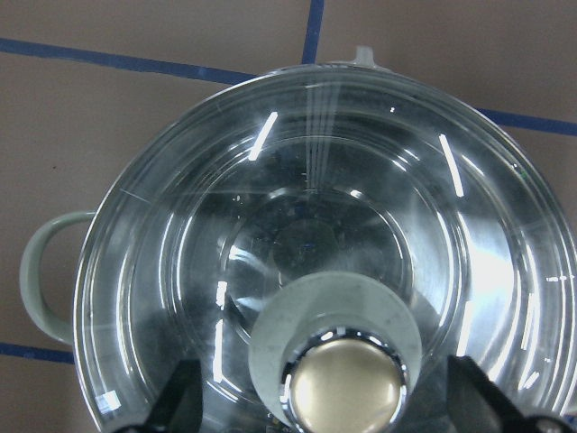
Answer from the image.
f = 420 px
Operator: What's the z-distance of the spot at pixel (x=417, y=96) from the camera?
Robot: 19.3 cm
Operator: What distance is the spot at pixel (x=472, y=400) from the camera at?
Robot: 12.4 cm
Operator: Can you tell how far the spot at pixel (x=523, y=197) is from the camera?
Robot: 19.9 cm
